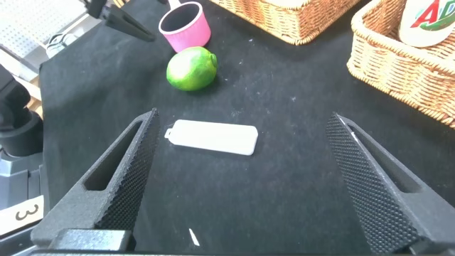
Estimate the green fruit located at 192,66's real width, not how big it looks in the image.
about 2.9 inches
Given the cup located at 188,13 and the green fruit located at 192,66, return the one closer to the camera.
the green fruit
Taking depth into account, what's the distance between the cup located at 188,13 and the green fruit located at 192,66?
about 7.2 inches
